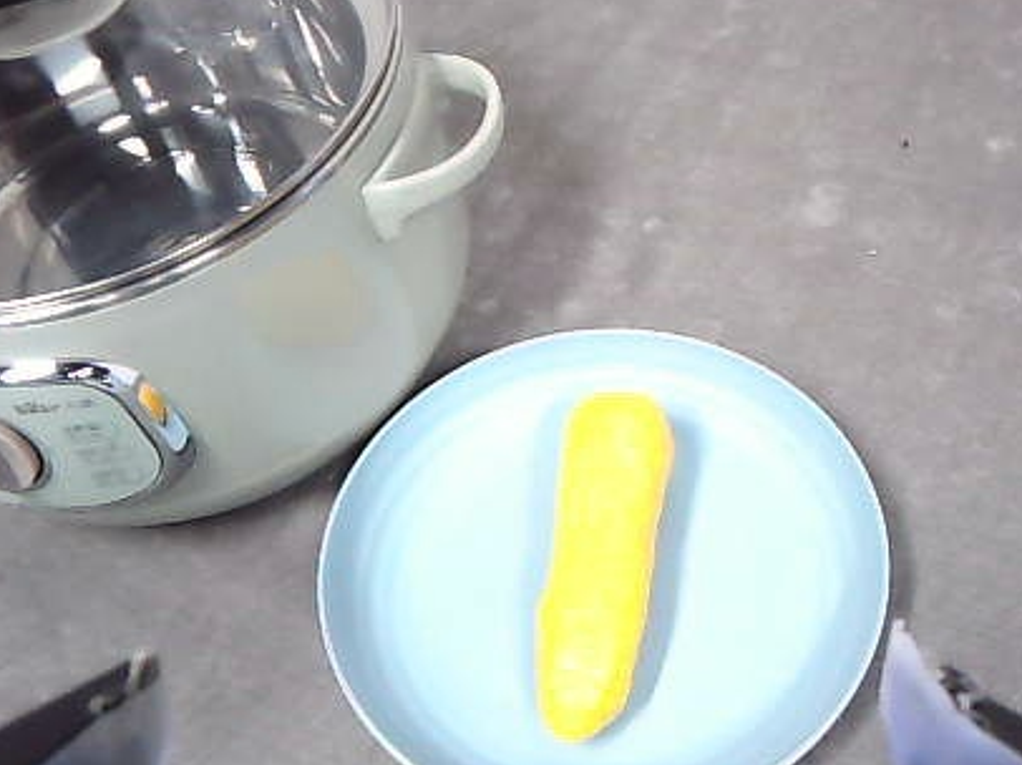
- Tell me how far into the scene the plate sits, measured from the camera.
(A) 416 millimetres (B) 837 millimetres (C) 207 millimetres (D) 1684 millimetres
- (A) 416 millimetres
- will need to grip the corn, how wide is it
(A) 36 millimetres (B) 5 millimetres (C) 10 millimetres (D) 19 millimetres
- (A) 36 millimetres
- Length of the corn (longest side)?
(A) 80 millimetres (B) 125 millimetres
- (B) 125 millimetres
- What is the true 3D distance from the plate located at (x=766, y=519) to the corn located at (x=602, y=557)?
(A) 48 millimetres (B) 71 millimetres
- (B) 71 millimetres
